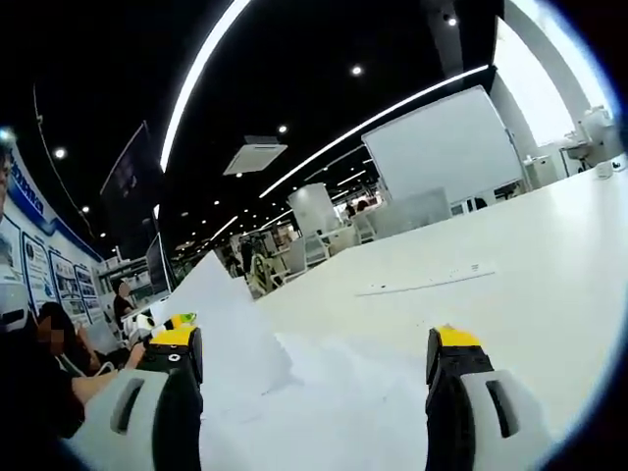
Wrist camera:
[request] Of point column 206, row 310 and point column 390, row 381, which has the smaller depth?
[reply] point column 390, row 381
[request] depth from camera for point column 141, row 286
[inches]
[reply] 130.7
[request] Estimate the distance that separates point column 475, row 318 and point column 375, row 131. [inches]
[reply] 47.0
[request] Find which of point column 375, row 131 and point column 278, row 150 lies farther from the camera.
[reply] point column 278, row 150
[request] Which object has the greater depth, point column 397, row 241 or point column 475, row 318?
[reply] point column 397, row 241
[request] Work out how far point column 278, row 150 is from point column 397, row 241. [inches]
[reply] 126.0
